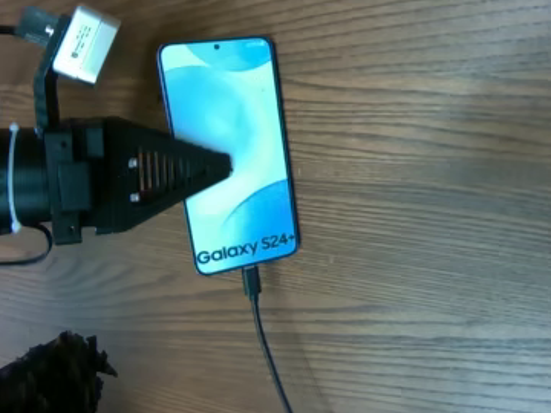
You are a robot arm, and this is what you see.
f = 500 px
In this image, the phone located at <221, 83> sits on the gripper's left.
Only counting the approach direction, the phone located at <221, 83> is forward of the fingertip plane by 25.8 centimeters.
